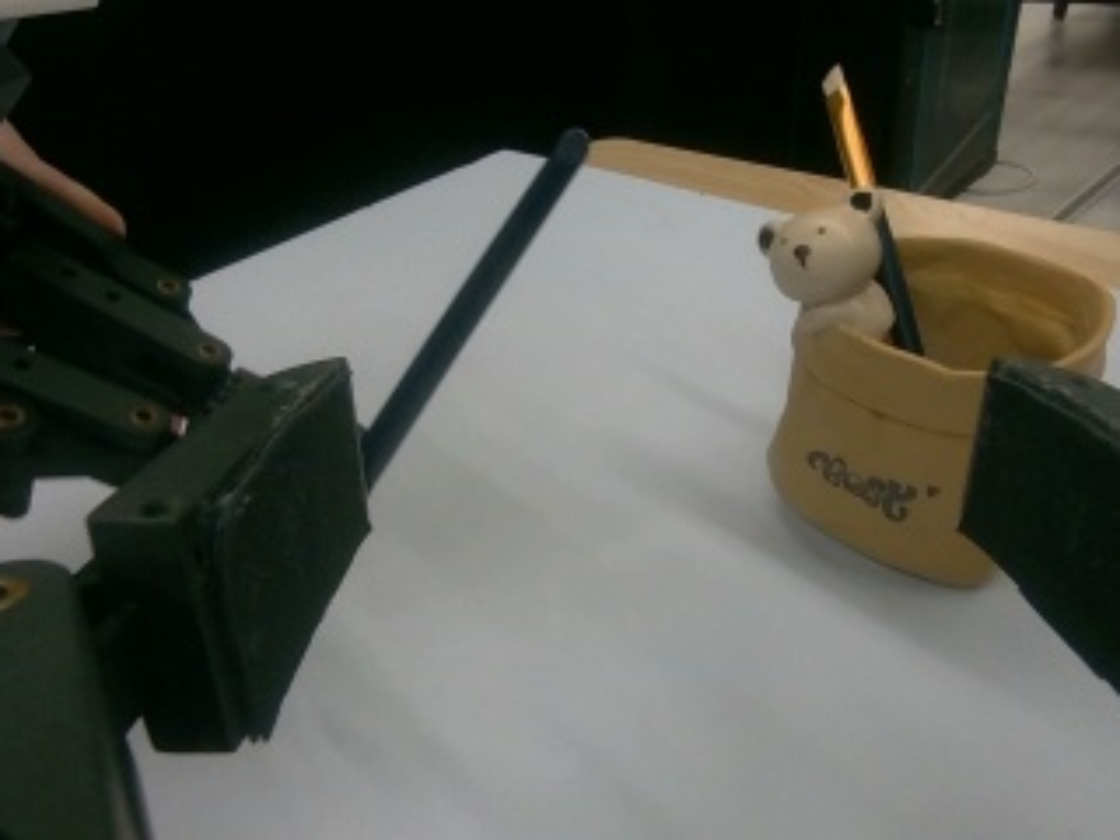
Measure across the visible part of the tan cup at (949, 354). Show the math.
Physical span ≈ 9.6 cm
Opposite edges: (848, 541), (1006, 249)
Span in the image = √((1006 − 848)² + (541 − 249)²) = 332 px
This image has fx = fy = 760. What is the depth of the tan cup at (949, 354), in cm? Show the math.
Distance = focal length × physical span / span in the image = 760 × 9.6 / 332 = 22.0 cm
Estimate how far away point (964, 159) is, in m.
1.902
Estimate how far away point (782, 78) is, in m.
1.316
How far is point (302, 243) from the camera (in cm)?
49.3
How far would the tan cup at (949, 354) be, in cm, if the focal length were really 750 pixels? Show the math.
Distance = focal length × physical span / span in the image = 750 × 9.6 / 332 = 21.7 cm
